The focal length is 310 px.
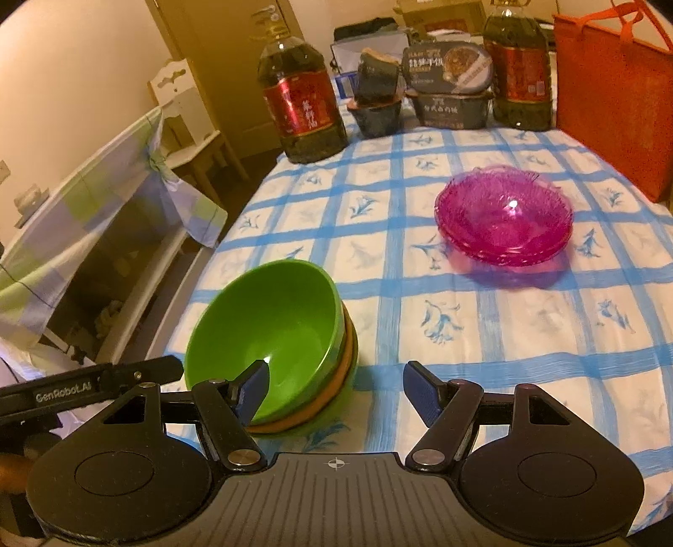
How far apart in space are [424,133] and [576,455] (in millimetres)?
711

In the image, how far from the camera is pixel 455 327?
12.26 inches

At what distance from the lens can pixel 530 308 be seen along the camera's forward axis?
0.967 feet

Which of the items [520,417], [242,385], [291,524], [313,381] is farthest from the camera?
[313,381]

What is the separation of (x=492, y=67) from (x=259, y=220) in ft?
1.896

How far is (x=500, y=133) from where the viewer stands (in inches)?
21.65

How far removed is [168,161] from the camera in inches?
58.03

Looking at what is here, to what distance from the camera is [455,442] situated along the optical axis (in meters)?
0.061

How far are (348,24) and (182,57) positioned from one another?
3.787 ft

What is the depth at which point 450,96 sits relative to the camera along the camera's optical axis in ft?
1.784

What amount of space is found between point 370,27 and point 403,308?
164.9 centimetres

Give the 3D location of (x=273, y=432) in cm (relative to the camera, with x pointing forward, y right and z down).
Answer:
(21.5, -4.5, 10.5)

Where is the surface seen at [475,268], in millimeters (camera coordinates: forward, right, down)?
(350, 168, -28)

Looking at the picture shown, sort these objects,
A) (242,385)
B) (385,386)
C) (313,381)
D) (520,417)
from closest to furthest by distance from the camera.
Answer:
(520,417) < (242,385) < (313,381) < (385,386)

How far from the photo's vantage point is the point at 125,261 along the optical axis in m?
1.246

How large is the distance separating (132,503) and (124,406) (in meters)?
0.041

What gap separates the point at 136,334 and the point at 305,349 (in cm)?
77.1

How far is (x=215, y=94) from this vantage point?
1.780 metres

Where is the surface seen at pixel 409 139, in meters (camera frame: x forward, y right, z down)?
(0.620, 0.164, -0.333)

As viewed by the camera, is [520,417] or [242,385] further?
[242,385]

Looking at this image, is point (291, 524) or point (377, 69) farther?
point (377, 69)

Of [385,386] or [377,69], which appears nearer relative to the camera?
[385,386]

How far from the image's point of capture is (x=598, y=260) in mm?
297
